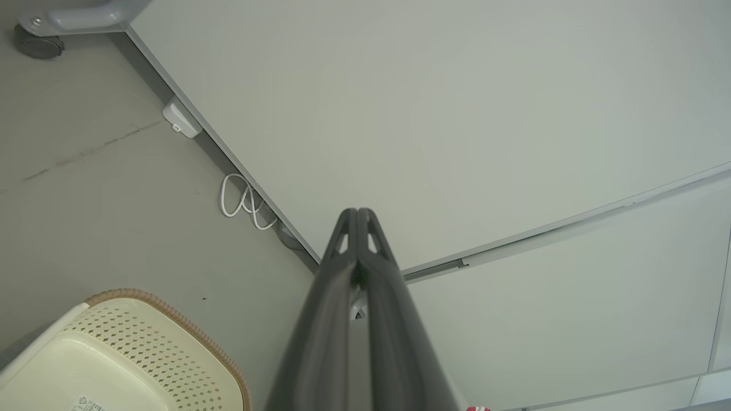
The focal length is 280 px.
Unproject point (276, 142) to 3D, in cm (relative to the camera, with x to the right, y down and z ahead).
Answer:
(-22.9, -14.1, 71.4)

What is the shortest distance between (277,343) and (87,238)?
486mm

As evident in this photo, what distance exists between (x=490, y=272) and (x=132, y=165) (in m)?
1.007

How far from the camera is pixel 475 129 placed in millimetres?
669

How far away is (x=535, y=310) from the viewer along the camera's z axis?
99.3cm

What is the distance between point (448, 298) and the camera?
0.993m

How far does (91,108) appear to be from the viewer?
20.59 inches

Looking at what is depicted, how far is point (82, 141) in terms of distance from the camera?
1.607 feet

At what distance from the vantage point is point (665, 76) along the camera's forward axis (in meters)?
0.577

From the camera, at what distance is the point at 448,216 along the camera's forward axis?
80.6cm

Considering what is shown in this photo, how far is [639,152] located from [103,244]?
116.9 cm

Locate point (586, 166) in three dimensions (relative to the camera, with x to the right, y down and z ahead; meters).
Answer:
(0.563, -0.077, 0.701)

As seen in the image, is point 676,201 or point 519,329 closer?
point 676,201

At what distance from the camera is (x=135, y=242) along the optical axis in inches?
20.12

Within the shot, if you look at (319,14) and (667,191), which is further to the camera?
(667,191)

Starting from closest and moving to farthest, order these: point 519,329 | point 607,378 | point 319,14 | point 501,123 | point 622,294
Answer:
point 319,14 < point 501,123 < point 622,294 < point 519,329 < point 607,378

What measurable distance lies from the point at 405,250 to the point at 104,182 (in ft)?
2.460

